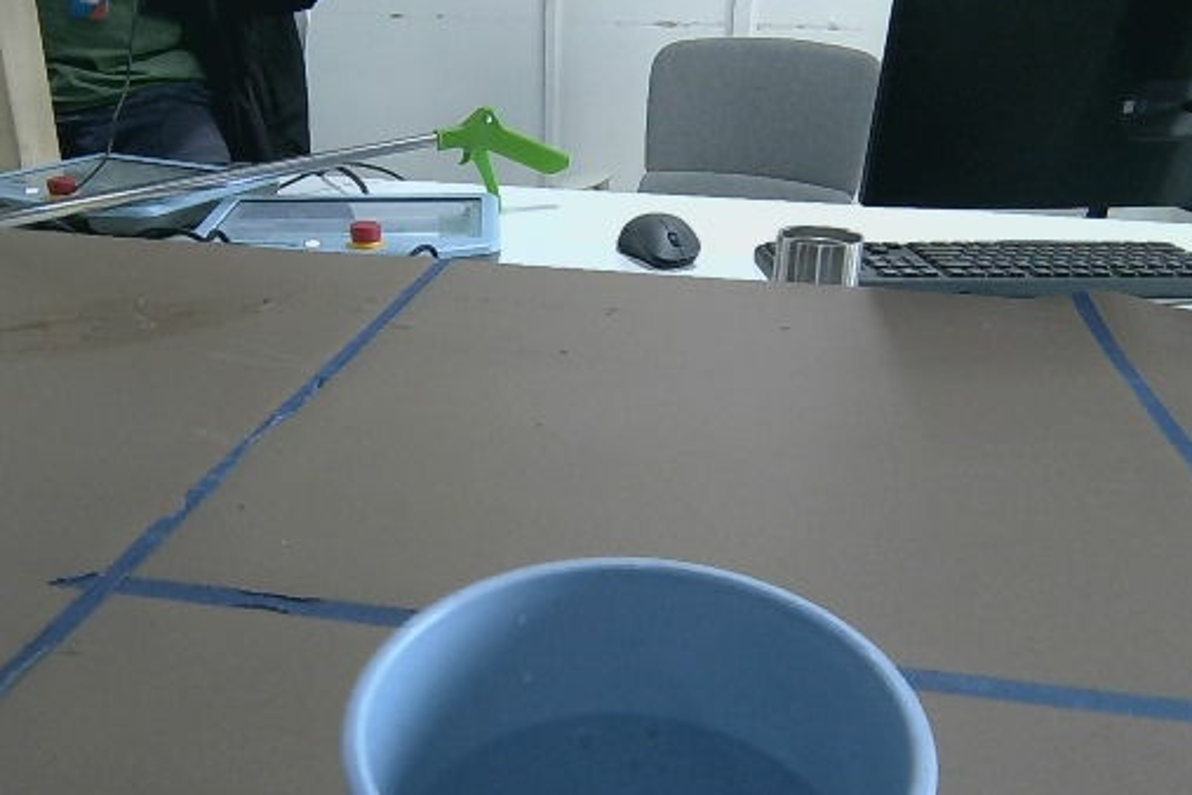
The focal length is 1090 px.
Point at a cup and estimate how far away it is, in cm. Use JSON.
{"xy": [619, 760], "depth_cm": 18.9}
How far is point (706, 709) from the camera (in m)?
0.18
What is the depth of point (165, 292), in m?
0.65
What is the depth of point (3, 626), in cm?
34.1
